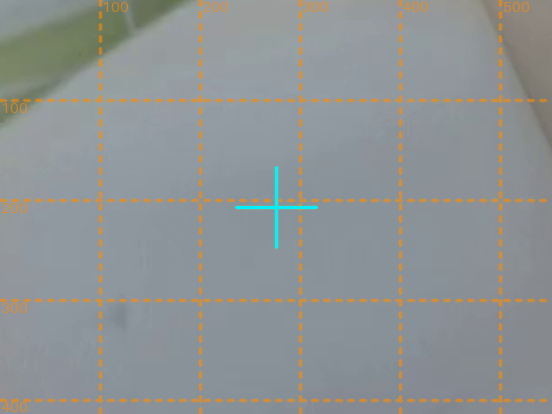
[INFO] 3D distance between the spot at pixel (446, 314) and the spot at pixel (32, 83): 0.168 metres
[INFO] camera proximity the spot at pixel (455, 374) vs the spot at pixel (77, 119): the spot at pixel (455, 374)
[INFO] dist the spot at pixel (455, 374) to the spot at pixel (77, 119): 0.146 metres
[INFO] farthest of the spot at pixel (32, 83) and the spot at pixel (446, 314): the spot at pixel (32, 83)
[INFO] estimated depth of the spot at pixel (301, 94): 0.317 metres
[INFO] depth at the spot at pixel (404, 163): 0.309 metres
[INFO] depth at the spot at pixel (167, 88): 0.340 metres
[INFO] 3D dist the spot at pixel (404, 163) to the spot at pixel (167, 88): 0.080 metres
